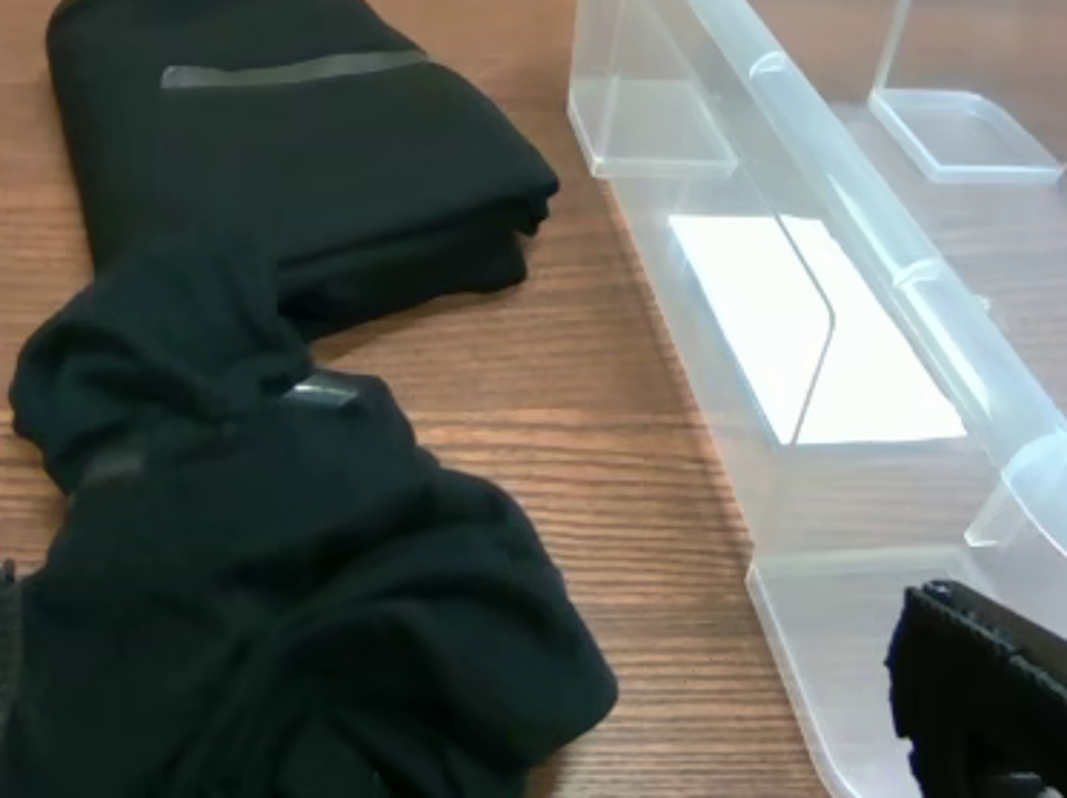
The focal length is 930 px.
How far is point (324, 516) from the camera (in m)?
0.206
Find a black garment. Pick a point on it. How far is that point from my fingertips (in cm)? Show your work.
Where the fingertips would meet: pixel (456, 616), depth ~ 9.5 cm
Black garment: pixel (336, 155), depth ~ 33.3 cm
Forward = object depth - fingertip depth = 33.3 - 9.5 = 23.8 cm
Right of the fingertips ~ -4.5 cm
Down from the fingertips ~ -8.1 cm
Distance = sqrt(forward**2 + right**2 + down**2) = sqrt(23.8**2 + (-4.5)**2 + (-8.1)**2) = 25.5 cm
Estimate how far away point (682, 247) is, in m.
0.325
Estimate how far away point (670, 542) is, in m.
0.282
